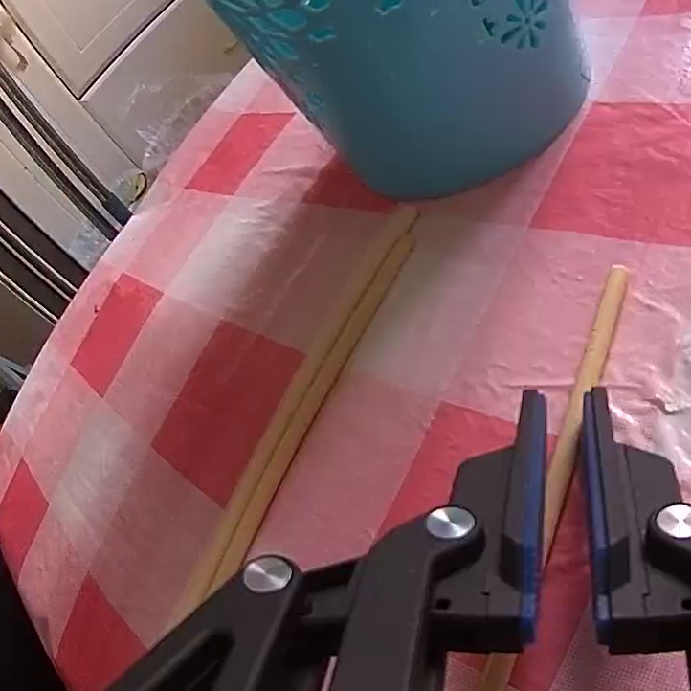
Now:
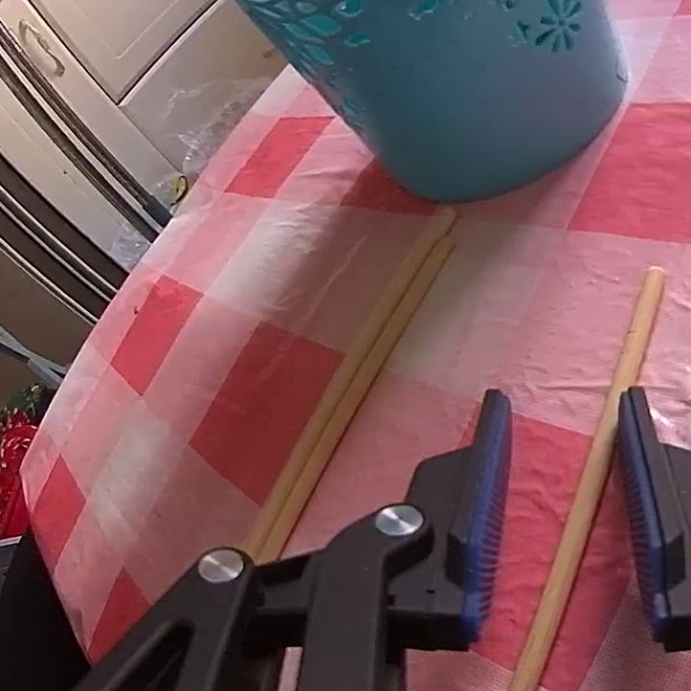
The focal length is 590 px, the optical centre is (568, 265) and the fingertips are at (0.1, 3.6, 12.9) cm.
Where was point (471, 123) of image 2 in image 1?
[434, 121]
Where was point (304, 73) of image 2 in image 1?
[268, 68]
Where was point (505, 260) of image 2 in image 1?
[467, 258]
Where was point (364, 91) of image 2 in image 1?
[327, 87]
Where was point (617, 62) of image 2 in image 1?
[581, 61]
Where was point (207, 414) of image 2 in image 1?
[168, 416]
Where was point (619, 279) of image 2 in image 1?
[582, 278]
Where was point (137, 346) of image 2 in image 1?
[97, 346]
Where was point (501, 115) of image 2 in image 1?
[465, 112]
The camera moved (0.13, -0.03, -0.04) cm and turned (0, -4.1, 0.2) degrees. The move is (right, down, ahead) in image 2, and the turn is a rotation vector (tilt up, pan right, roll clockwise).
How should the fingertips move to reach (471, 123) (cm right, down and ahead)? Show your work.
Match in image 1: (434, 121)
Lens distortion: small
Corrected for the turn = (434, 121) rotated by (0, 4.1, -0.2) degrees = (477, 123)
Shift in x = 477 − 471 = 6 px, too small to triangulate
Estimated depth ≈ 17.1 cm
Right of the camera = (x − centre x) × depth ÷ focal length = (471 − 568) × 17.1 ÷ 590 = -2.8 cm
Down from the camera = (y − centre y) × depth ÷ focal length = (123 − 265) × 17.1 ÷ 590 = -4.1 cm
Offset = (right, down, depth) − fingertips = (-2.8, -4.1, 17.1) − (0.1, 3.6, 12.9) = (-2.9, -7.7, 4.2) cm
Would closing now pinch that exact spot? no
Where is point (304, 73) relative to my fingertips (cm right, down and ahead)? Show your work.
Match in image 1: (268, 68)
Lens distortion: too large to triangulate
Estimated depth ≈ 16.3 cm
Right of the camera ≈ -8.2 cm
Down from the camera ≈ -6.0 cm
Offset = (right, down, depth) − fingertips = (-8.2, -6.0, 16.3) − (0.1, 3.6, 12.9) = (-8.3, -9.6, 3.4) cm
Would closing now pinch that exact spot? no
